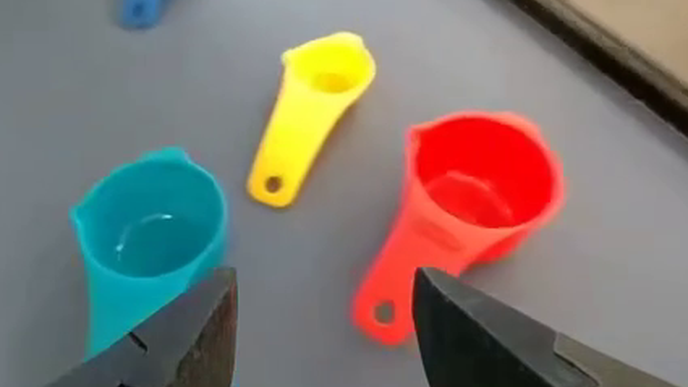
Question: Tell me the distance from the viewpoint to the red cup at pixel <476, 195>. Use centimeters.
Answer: 32.1 centimeters

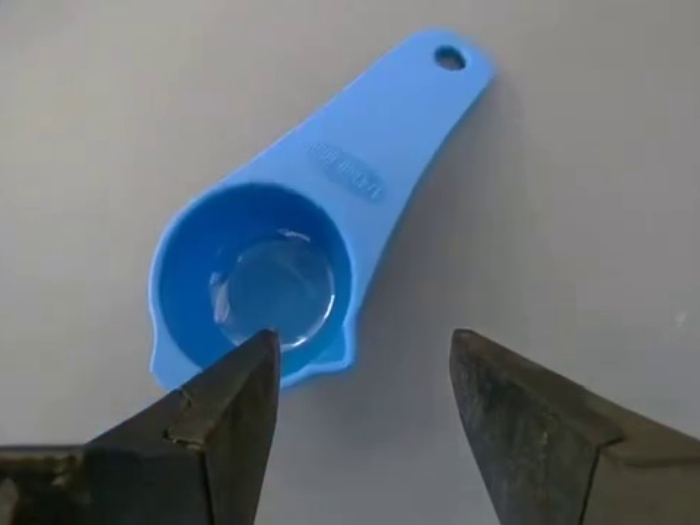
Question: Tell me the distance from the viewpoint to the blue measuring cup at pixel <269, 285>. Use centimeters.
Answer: 16.2 centimeters

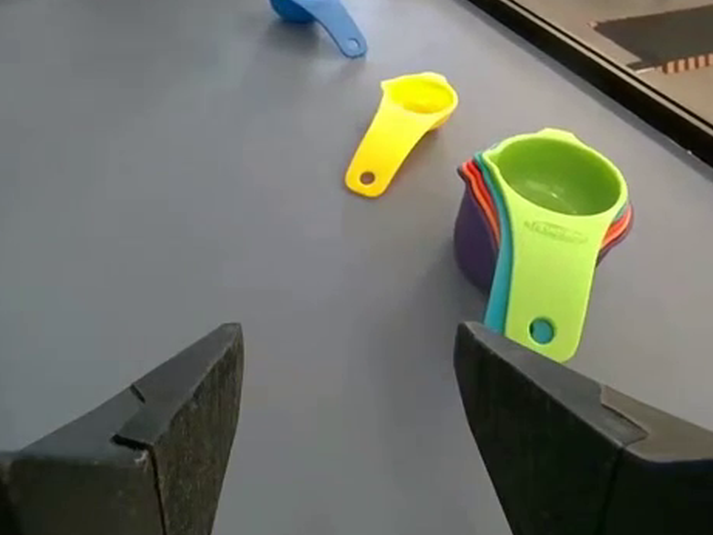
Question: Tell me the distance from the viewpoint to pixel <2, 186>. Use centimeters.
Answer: 32.3 centimeters

